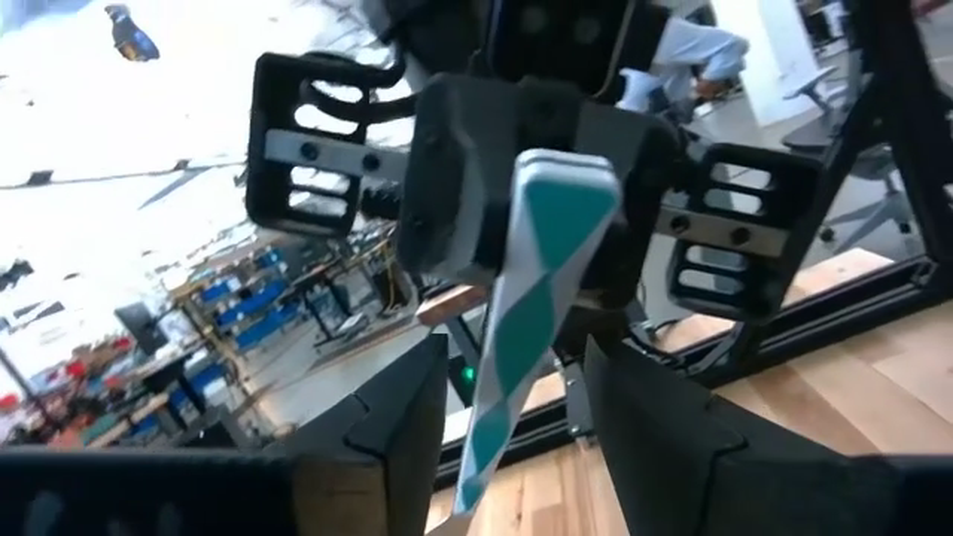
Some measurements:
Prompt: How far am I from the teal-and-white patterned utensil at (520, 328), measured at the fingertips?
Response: 0.032 m

